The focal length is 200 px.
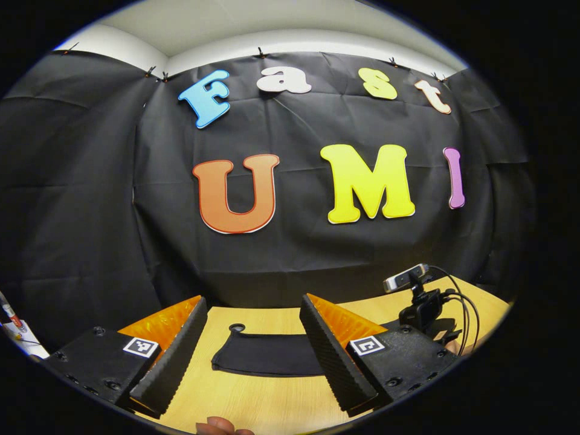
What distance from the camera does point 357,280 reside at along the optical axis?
61.6cm

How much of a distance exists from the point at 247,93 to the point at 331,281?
0.830m

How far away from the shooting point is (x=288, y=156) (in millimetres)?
595

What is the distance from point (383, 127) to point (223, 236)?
751 millimetres

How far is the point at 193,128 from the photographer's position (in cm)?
57.7

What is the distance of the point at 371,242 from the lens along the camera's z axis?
610 mm

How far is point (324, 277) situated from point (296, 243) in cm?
16.2

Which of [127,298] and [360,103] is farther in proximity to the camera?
[360,103]

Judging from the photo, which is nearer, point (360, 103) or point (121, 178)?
point (121, 178)

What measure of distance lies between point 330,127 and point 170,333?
2.350 ft

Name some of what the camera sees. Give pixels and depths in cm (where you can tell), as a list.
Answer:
- red-tipped pen [7, 308]
- stand [415, 296]
- table [258, 399]
- jeans [264, 356]: 35.1 cm

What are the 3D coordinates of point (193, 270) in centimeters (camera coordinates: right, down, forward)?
(-32.8, 21.1, 58.2)

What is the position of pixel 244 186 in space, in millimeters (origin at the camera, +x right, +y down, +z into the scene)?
(-141, -110, 589)

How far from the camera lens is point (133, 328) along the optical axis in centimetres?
5.9

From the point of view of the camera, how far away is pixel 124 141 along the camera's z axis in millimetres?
481

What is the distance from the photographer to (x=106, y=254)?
0.406 meters

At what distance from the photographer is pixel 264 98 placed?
58.8 centimetres
